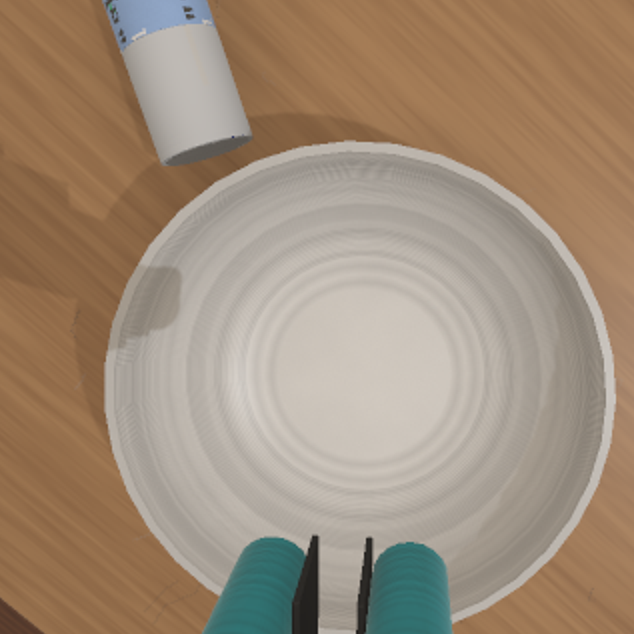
> How much distance separates the camera from the bowl seen at (361, 375)?
approximately 279 mm
> Report the depth value at the battery seen at (175, 57).
approximately 243 mm
> How distant is point (301, 417) from point (461, 51)?
approximately 147 mm
> How far away does point (215, 163) sit from the point where this was shot?
approximately 278 mm
> How far does the camera sit from point (357, 111)?
approximately 270 mm
